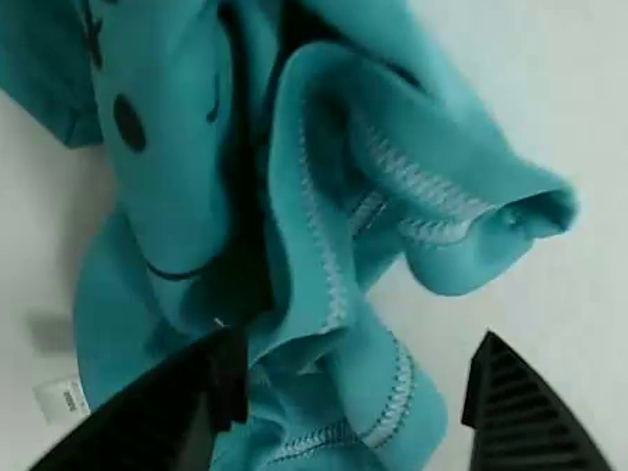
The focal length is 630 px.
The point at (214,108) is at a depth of 0.128m.
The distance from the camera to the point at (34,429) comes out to 0.199m.
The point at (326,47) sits 0.130m from the camera.
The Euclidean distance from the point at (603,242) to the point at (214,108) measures 0.110m.
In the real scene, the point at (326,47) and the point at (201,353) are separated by 0.066m, point to point.
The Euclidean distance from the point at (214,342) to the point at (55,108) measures 0.087m.
